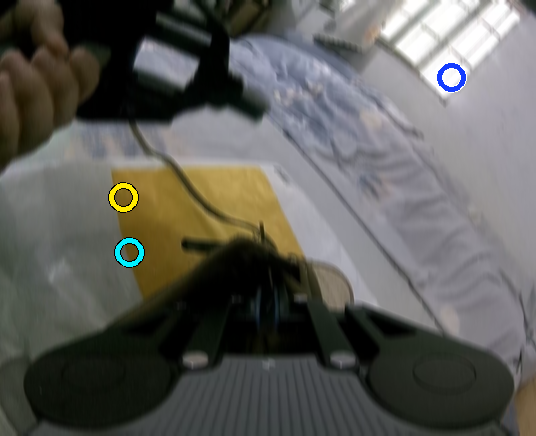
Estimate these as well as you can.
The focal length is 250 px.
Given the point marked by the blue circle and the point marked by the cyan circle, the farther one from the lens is the point marked by the blue circle.
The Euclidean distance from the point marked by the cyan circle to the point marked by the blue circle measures 160.6 cm.
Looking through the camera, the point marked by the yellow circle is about 18.6 cm away.
